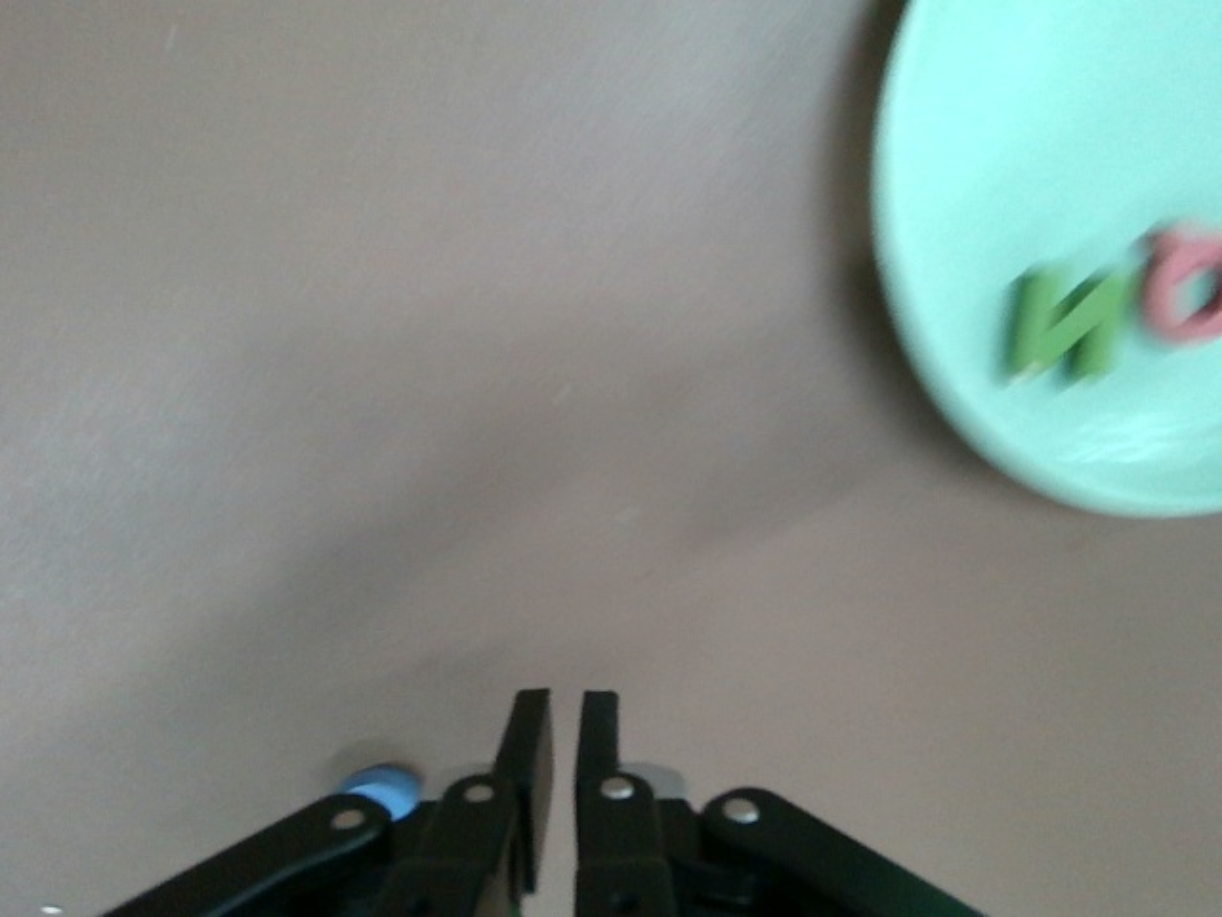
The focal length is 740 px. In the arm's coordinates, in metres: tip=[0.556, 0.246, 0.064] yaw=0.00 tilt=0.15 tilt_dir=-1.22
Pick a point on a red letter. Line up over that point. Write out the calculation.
Red letter: pixel (1194, 287)
Going straight down, the gripper lands at: (566, 595)
Gap right in the picture: about 0.187 m
Gap up in the picture: about 0.093 m
Picture right, in the arm's axes = (cos(yaw), sin(yaw)) = (cos(0.00), sin(0.00)) = (1.000, 0.000)
Picture up, in the arm's axes = (-sin(yaw), cos(yaw)) = (0.000, 1.000)
Move = gap right * picture right + gap up * picture up = 0.187 * (1.000, 0.000) + 0.093 * (0.000, 1.000) = (0.187, 0.093) m
New position = tip + move = (0.556, 0.246) + (0.187, 0.093) = (0.743, 0.339) m
Length of the move = sqrt(0.187^2 + 0.093^2) = 0.209 m
Lined up already (within 0.02 m)? 0.209 >= 0.02, so no
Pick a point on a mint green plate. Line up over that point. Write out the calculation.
Mint green plate: pixel (1068, 172)
Going straight down, the gripper lands at: (566, 595)
Gap right in the picture: about 0.144 m
Gap up in the picture: about 0.125 m
Picture right, in the arm's axes = (cos(yaw), sin(yaw)) = (cos(0.00), sin(0.00)) = (1.000, 0.000)
Picture up, in the arm's axes = (-sin(yaw), cos(yaw)) = (0.000, 1.000)
Move = gap right * picture right + gap up * picture up = 0.144 * (1.000, 0.000) + 0.125 * (0.000, 1.000) = (0.144, 0.125) m
New position = tip + move = (0.556, 0.246) + (0.144, 0.125) = (0.700, 0.371) m
Length of the move = sqrt(0.144^2 + 0.125^2) = 0.191 m
Lined up already (within 0.02 m)? 0.191 >= 0.02, so no
